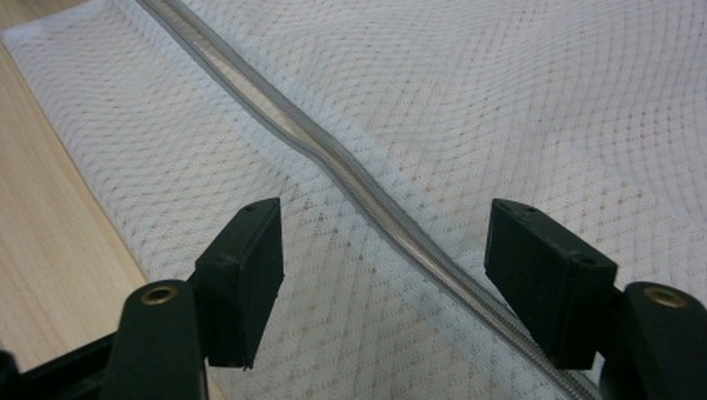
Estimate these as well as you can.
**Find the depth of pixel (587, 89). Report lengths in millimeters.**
180 mm

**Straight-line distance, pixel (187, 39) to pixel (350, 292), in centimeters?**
17.2 cm

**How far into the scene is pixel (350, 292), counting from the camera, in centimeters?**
13.0 cm

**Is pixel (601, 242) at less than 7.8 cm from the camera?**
no

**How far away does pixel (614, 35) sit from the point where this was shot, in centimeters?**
20.1 cm

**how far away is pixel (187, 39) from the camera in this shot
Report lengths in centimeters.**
20.4 cm

